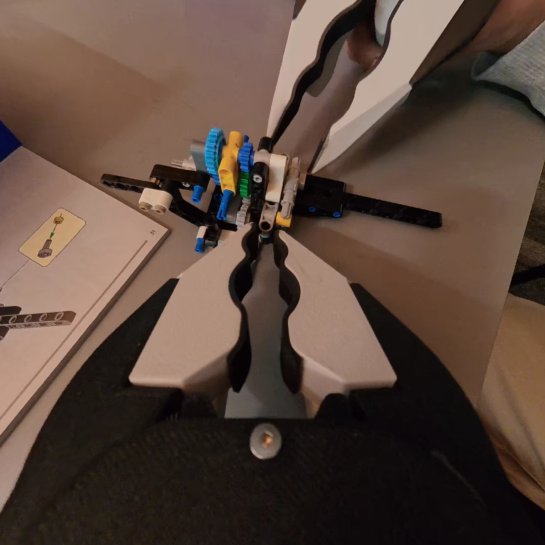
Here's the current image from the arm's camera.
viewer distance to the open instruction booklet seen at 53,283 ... 6.2 in
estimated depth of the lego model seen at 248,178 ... 5.4 in
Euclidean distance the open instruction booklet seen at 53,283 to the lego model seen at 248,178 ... 5.1 in
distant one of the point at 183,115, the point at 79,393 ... the point at 183,115
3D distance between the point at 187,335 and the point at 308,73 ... 6.0 in
